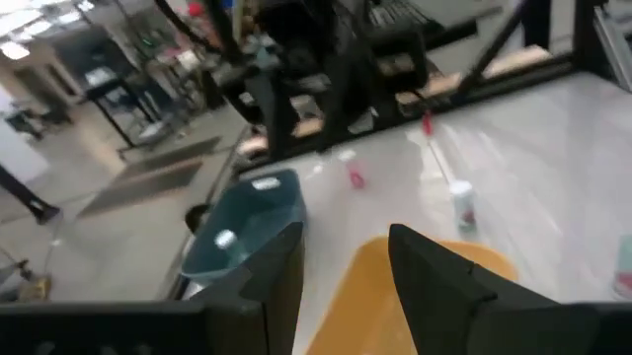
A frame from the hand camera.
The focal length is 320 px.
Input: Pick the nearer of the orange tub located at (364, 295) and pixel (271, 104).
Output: Pixel (271, 104) is closer.
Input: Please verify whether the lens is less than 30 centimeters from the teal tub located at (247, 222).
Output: No.
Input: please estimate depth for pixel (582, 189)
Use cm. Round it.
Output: Maybe 39 centimeters.
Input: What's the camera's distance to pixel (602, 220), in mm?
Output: Roughly 345 millimeters.
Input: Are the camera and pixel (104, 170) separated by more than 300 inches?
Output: No.
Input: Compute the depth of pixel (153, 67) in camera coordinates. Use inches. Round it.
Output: 163 inches from the camera.
